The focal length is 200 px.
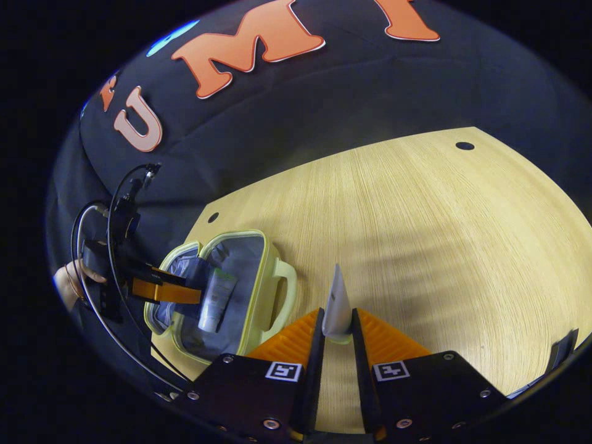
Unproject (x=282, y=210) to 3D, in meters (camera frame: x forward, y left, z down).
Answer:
(0.501, 0.034, -0.033)

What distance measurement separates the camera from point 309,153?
1.866 ft

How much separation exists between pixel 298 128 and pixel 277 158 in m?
0.130

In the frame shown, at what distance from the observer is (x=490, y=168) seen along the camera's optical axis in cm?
26.9

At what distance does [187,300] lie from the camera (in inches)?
12.43

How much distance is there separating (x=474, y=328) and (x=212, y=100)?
0.747m

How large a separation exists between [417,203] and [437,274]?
6.51 inches

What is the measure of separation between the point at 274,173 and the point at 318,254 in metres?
0.403

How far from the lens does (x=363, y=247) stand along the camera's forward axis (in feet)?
1.031

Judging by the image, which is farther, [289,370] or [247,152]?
[247,152]

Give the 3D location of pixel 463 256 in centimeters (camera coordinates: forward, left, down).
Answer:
(20.9, -24.3, 5.8)

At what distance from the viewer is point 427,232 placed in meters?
0.271

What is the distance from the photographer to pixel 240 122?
18.58 inches

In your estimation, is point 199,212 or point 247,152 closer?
point 247,152

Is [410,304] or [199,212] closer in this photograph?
[410,304]

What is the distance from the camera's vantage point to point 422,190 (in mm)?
334

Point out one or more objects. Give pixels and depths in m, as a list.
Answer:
- dropped tube [217,298]: 0.359 m
- suitcase [274,290]: 0.291 m

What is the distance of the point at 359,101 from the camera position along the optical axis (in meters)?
0.400
